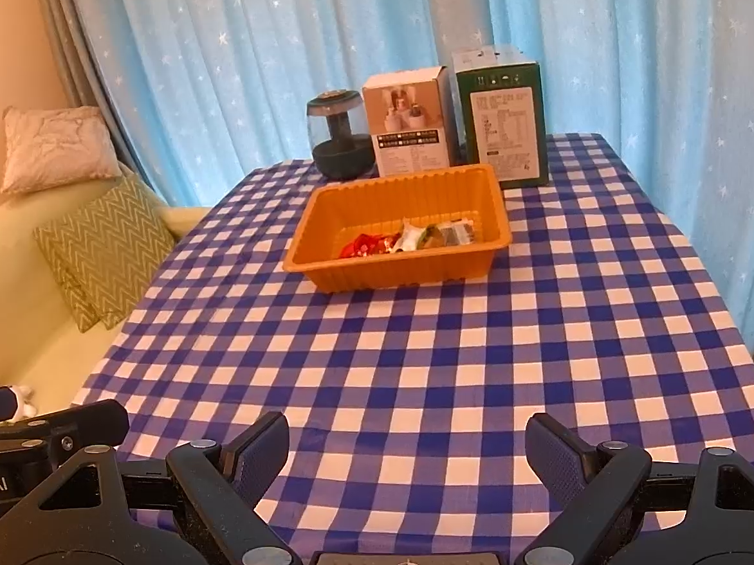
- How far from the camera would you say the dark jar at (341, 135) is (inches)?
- 35.7 in.
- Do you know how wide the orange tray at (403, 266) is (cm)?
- Just about 27.9 cm.
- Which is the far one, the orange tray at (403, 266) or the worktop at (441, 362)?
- The orange tray is the farther one.
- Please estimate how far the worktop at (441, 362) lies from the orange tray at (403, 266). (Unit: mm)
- That's roughly 139 mm.
